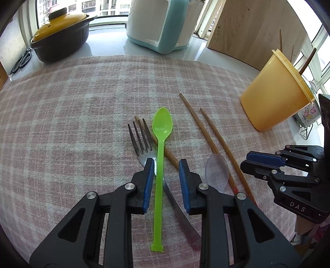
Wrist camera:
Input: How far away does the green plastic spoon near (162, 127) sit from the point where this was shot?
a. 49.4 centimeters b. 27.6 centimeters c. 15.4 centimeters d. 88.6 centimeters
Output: c. 15.4 centimeters
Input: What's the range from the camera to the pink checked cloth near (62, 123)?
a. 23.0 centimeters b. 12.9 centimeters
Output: b. 12.9 centimeters
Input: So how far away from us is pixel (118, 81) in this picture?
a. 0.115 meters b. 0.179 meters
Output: b. 0.179 meters
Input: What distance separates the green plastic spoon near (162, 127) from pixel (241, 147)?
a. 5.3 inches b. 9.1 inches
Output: a. 5.3 inches
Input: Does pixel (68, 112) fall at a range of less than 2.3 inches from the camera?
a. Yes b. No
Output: b. No
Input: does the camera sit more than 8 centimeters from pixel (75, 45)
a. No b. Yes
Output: b. Yes
